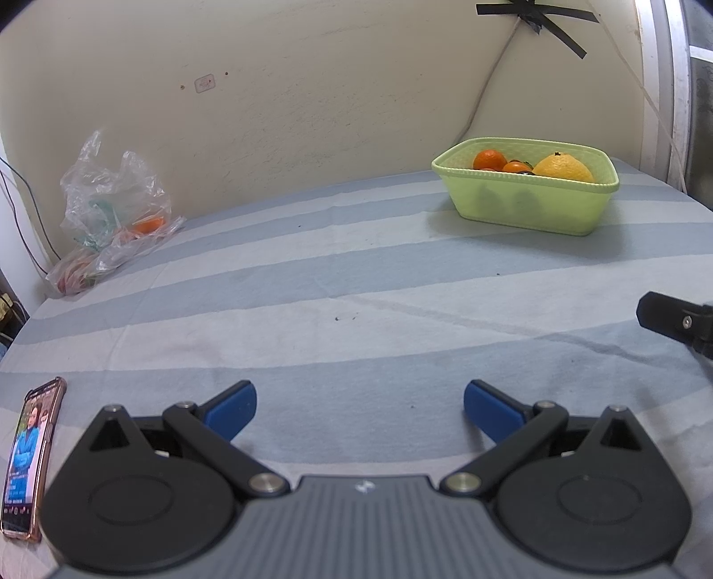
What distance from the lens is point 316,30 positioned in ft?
1.12

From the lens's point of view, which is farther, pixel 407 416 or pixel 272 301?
pixel 272 301

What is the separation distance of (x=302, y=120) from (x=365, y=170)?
0.409 feet

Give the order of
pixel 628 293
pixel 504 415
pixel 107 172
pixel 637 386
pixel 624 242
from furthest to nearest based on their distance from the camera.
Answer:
pixel 107 172 → pixel 624 242 → pixel 628 293 → pixel 637 386 → pixel 504 415

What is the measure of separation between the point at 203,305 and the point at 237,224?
186 millimetres

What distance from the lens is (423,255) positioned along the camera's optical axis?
0.858 feet

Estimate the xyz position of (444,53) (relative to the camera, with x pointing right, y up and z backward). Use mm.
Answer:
(114, 363, -364)

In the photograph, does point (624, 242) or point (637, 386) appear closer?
point (637, 386)

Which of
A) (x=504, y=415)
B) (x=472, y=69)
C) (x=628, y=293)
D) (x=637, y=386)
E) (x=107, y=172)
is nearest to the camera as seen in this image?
(x=504, y=415)

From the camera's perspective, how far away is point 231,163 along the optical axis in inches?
18.29

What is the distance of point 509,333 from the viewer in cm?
18.1

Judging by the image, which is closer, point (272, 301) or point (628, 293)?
point (628, 293)

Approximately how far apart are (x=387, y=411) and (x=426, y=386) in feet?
0.08

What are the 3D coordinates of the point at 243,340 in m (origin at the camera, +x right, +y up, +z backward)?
(-0.084, -0.023, -0.221)

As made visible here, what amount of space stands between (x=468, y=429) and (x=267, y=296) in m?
0.18

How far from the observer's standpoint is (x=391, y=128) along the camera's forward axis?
0.44m

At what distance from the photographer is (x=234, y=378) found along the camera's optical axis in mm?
194

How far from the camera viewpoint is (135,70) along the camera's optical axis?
33.5 centimetres

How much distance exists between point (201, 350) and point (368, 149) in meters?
0.38

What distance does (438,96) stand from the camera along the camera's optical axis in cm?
40.8

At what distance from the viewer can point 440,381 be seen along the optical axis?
0.17 m

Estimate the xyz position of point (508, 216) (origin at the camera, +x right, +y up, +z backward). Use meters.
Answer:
(0.126, 0.080, -0.266)

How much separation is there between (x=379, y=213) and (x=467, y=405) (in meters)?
0.25
